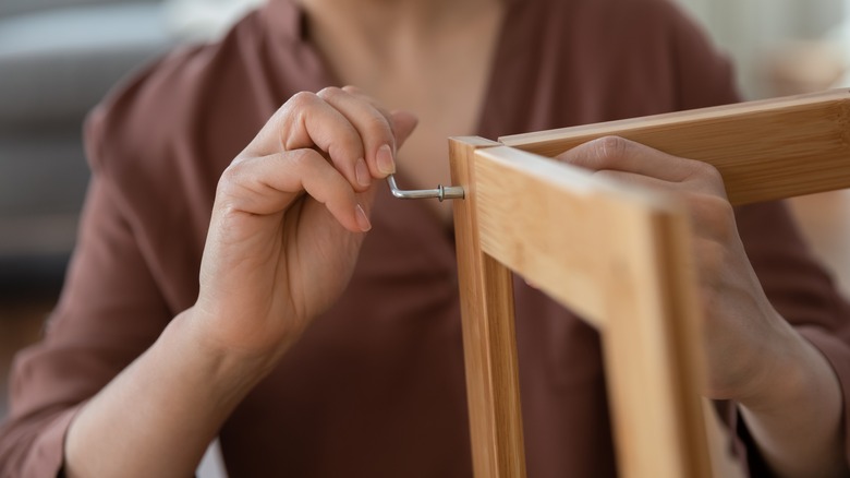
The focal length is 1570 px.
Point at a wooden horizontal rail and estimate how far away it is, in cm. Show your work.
Position in the image: (556, 223)
Edge pixels: (475, 170), (626, 262)
Apparent span = sqrt((626 - 475)^2 + (262 - 170)^2) = 177 px
Actual span: about 8.7 cm
Distance = focal length * actual span / apparent span = 1570 * 8.7 / 177 = 77.2 cm
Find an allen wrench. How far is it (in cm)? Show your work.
Position in the image: (425, 192)
Edge pixels: (390, 189), (463, 194)
Apparent span = sqrt((463 - 390)^2 + (194 - 189)^2) = 73 px
Actual span: about 4.4 cm
Distance = focal length * actual span / apparent span = 1570 * 4.4 / 73 = 94.6 cm
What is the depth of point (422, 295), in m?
1.262
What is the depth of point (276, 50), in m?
1.345
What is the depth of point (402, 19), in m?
1.347
